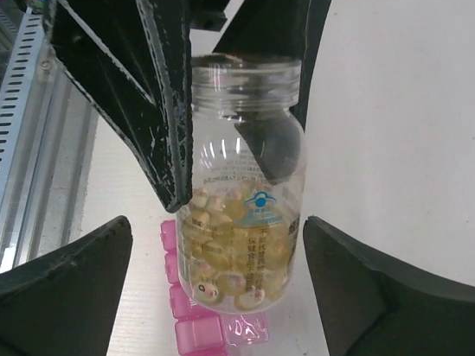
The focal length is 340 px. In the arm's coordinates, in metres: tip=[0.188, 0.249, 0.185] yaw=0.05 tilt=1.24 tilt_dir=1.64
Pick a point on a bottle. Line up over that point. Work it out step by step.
Bottle: pixel (238, 225)
Going straight down, the gripper lands at: (217, 223)
Gap right in the picture ≈ 0.010 m
Gap up in the picture ≈ -0.008 m
Picture right, in the arm's axes = (cos(yaw), sin(yaw)) = (cos(0.05), sin(0.05)) = (0.999, 0.050)
Picture up, in the arm's axes = (-sin(yaw), cos(yaw)) = (-0.050, 0.999)
Move = gap right × picture right + gap up × picture up = 0.010 × (0.999, 0.050) + (-0.008) × (-0.050, 0.999) = (0.010, -0.007) m
New position = tip + move = (0.188, 0.249) + (0.010, -0.007) = (0.198, 0.242) m
Length of the move = √(0.010² + (-0.007)²) = 0.012 m
Lined up before the move (within 0.02 m)? 0.012 < 0.02, so yes
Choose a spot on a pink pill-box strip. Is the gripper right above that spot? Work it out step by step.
Pink pill-box strip: pixel (203, 333)
Going straight down, the gripper lands at: (217, 223)
Gap right in the picture ≈ -0.021 m
Gap up in the picture ≈ -0.054 m
Picture right, in the arm's axes = (cos(yaw), sin(yaw)) = (cos(0.05), sin(0.05)) = (0.999, 0.050)
Picture up, in the arm's axes = (-sin(yaw), cos(yaw)) = (-0.050, 0.999)
Move = gap right × picture right + gap up × picture up = -0.021 × (0.999, 0.050) + (-0.054) × (-0.050, 0.999) = (-0.018, -0.055) m
New position = tip + move = (0.188, 0.249) + (-0.018, -0.055) = (0.170, 0.194) m
Length of the move = √((-0.018)² + (-0.055)²) = 0.058 m
Lined up (within 0.02 m)? 0.058 ≥ 0.02, so no
